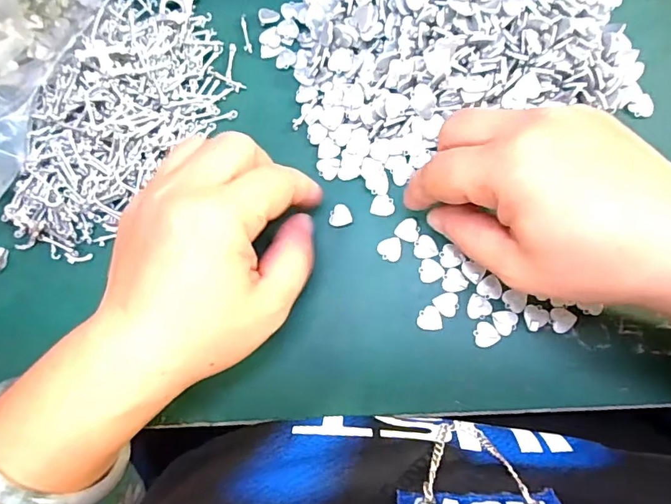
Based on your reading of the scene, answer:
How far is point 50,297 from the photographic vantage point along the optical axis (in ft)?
0.863

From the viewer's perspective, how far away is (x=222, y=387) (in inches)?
9.79

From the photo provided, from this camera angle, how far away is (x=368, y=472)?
0.571 feet

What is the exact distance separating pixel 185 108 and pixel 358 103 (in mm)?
96

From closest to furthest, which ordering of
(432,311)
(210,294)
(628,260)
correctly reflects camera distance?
(628,260) → (210,294) → (432,311)

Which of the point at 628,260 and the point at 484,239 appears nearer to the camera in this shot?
the point at 628,260

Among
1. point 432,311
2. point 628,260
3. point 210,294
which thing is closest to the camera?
point 628,260

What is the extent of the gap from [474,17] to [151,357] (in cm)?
21.7

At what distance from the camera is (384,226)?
0.829ft

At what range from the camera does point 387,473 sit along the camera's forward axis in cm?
17.7

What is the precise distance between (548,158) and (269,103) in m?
0.160

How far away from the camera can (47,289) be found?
0.263 metres

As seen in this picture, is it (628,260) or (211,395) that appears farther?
(211,395)

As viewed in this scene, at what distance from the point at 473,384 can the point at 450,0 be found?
0.191m

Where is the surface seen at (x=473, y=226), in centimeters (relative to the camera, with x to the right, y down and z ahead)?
(6.0, -1.1, 20.9)

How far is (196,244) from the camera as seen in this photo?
184 mm

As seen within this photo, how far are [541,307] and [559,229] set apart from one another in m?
0.086

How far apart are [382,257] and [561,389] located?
0.109 meters

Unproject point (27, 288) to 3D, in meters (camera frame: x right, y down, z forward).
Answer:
(-0.169, 0.020, 0.265)

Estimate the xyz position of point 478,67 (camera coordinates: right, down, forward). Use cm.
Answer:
(7.1, -9.1, 23.7)

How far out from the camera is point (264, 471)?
0.570 feet

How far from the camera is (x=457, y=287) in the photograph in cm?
24.5
